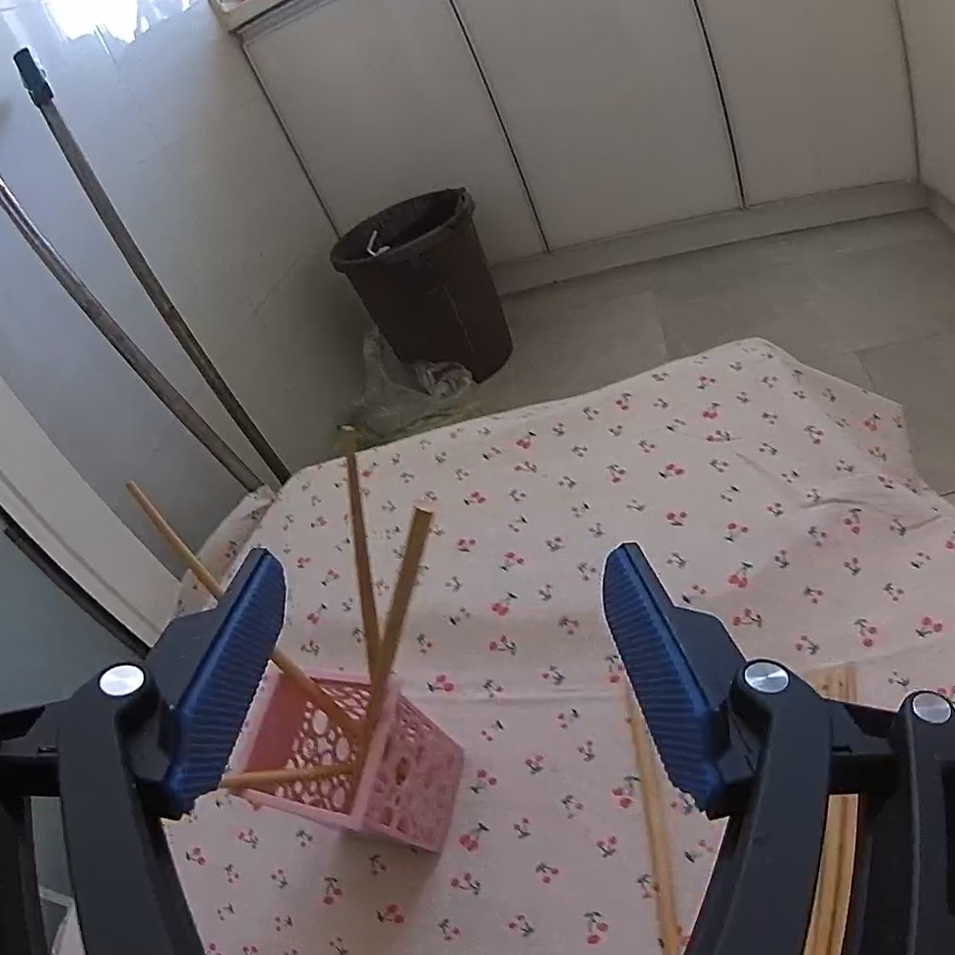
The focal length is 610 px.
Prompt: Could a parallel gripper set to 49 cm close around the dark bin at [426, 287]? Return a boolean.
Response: True

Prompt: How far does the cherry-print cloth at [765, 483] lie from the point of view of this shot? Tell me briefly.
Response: About 36.8 cm from the camera.

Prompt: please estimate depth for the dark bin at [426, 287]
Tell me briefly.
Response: Roughly 95.2 cm.

